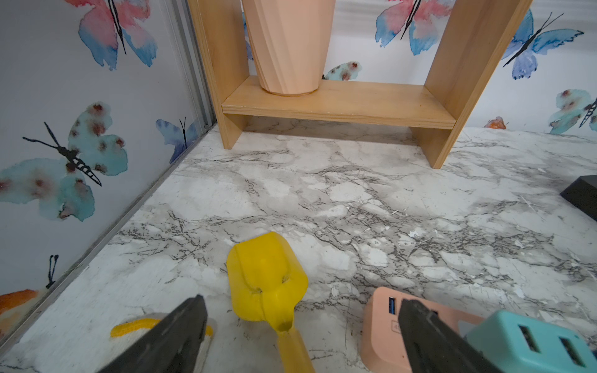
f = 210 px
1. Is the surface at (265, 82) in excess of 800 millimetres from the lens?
Nope.
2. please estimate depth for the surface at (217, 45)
Around 288 millimetres.
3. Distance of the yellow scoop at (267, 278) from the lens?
Somewhere near 178 millimetres.
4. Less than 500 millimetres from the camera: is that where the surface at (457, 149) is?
Yep.
